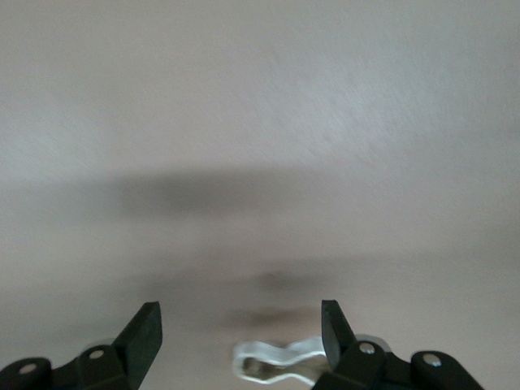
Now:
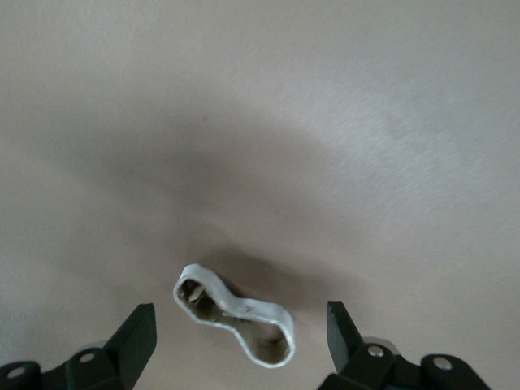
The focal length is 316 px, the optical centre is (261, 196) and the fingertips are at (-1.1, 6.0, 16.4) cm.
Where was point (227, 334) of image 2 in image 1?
[291, 380]
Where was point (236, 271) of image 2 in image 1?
[274, 327]
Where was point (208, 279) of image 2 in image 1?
[256, 350]
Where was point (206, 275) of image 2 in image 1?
[254, 348]
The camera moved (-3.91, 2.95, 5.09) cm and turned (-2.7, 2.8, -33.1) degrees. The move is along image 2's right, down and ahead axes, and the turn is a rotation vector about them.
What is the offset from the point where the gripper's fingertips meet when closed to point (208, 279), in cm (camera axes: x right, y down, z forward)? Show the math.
In image 1: (256, 350)
Lens distortion: small
Without the rotation = (256, 350) rotated by (2.7, -2.8, 33.1) degrees = (163, 302)
Shift in x = 163 - 208 = -45 px
Pixels from centre = 163 - 261 = -98 px
Depth = (focal length · move right - pixels from centre · move ahead) / shift = (316 · (-3.91) - (-98) · 5.09) / (-45) = (-1235.56 - (-498.82)) / (-45) = -736.74 / (-45) = 16.4 cm
Right of the camera = (x - centre x) · depth / focal length = (208 - 261) · 16.4 / 316 = -2.8 cm
Down from the camera = (y - centre y) · depth / focal length = (279 - 196) · 16.4 / 316 = 4.3 cm
From the fingertips = (right, down, depth) - fingertips = (-2.8, 4.3, 16.4) - (-1.1, 6.0, 16.4) = (-1.7, -1.7, 0.0) cm
Between the fingers? maybe
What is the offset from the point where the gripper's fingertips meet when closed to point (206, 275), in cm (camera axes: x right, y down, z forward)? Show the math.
In image 1: (254, 348)
Lens distortion: small
Without the rotation = (254, 348) rotated by (2.7, -2.8, 33.1) degrees = (163, 300)
Shift in x = 163 - 206 = -43 px
Pixels from centre = 163 - 261 = -98 px
Depth = (focal length · move right - pixels from centre · move ahead) / shift = (316 · (-3.91) - (-98) · 5.09) / (-43) = (-1235.56 - (-498.82)) / (-43) = -736.74 / (-43) = 17.1 cm
Right of the camera = (x - centre x) · depth / focal length = (206 - 261) · 17.1 / 316 = -3.0 cm
Down from the camera = (y - centre y) · depth / focal length = (275 - 196) · 17.1 / 316 = 4.3 cm
From the fingertips = (right, down, depth) - fingertips = (-3.0, 4.3, 17.1) - (-1.1, 6.0, 16.4) = (-1.9, -1.7, 0.7) cm
Between the fingers? maybe
